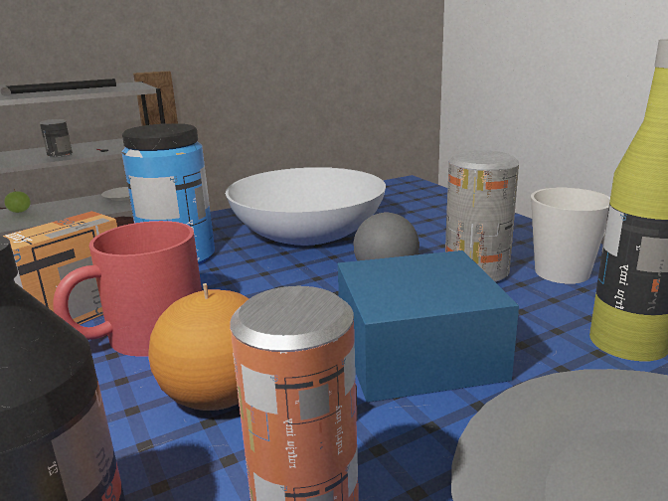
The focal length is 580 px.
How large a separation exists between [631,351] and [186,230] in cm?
37.1

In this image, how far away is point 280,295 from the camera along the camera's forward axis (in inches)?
10.26

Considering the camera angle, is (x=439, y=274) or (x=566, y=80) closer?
(x=439, y=274)

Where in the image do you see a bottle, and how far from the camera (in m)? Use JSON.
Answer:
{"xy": [653, 214], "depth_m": 0.391}

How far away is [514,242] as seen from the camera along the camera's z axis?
66.8 centimetres

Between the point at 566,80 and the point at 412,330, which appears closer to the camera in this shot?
the point at 412,330

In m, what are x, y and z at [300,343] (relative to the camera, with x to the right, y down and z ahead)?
(-0.013, 0.037, 0.227)

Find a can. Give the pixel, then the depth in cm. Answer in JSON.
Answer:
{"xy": [482, 208], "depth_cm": 53.2}

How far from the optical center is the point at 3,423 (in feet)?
0.712

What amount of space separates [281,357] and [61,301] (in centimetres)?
27.7

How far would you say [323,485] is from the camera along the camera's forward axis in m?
0.255

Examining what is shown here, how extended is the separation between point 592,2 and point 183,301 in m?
0.594

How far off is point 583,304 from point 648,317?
0.102 m

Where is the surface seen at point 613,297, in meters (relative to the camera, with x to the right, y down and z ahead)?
(0.213, 0.036, 0.428)

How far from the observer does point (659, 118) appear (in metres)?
0.383

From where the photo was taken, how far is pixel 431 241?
680mm

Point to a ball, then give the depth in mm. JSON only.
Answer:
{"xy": [385, 238], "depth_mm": 550}

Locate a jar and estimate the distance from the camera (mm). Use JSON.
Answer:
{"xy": [169, 179], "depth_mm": 586}

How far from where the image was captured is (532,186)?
2.674 feet

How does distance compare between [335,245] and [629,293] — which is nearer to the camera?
[629,293]

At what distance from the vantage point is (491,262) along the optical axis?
55.2 cm
